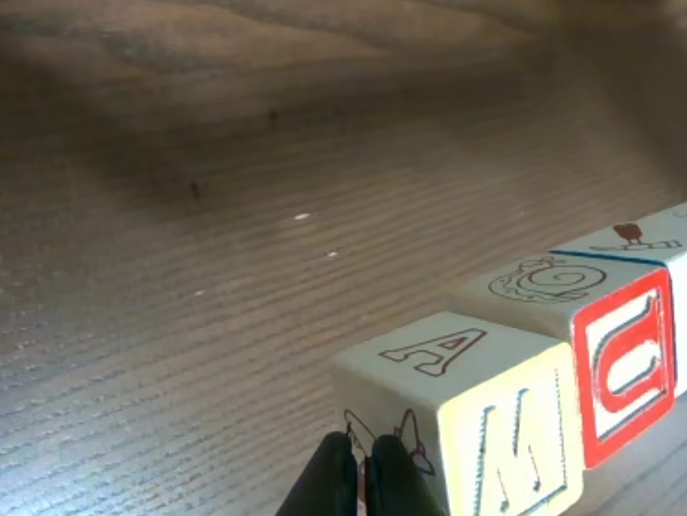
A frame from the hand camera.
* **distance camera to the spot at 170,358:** 18.5cm
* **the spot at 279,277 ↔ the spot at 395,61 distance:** 10.2cm
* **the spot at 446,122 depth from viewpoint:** 25.6cm
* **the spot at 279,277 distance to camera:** 20.7cm
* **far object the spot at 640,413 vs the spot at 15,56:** the spot at 15,56
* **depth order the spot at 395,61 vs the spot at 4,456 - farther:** the spot at 395,61
